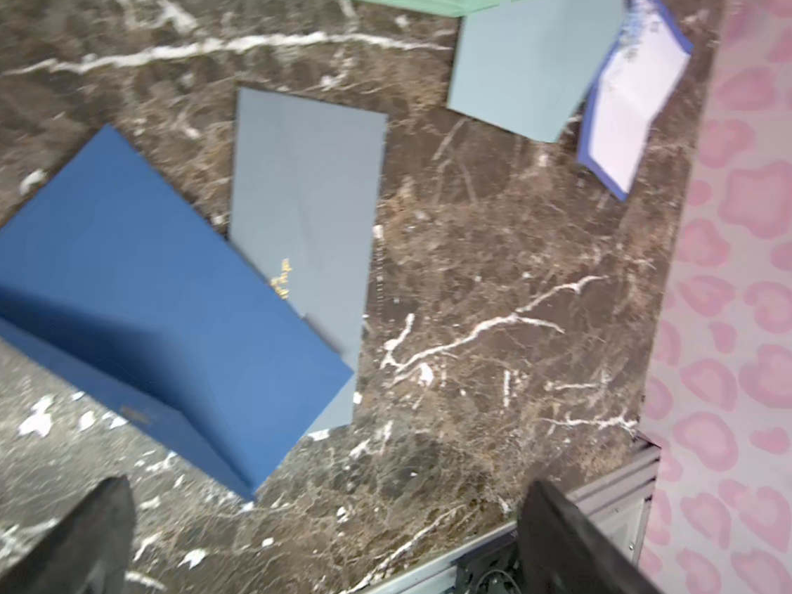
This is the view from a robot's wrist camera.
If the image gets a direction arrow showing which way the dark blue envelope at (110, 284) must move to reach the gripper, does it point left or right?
Right.
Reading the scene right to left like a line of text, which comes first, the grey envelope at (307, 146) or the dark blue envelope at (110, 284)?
The grey envelope.
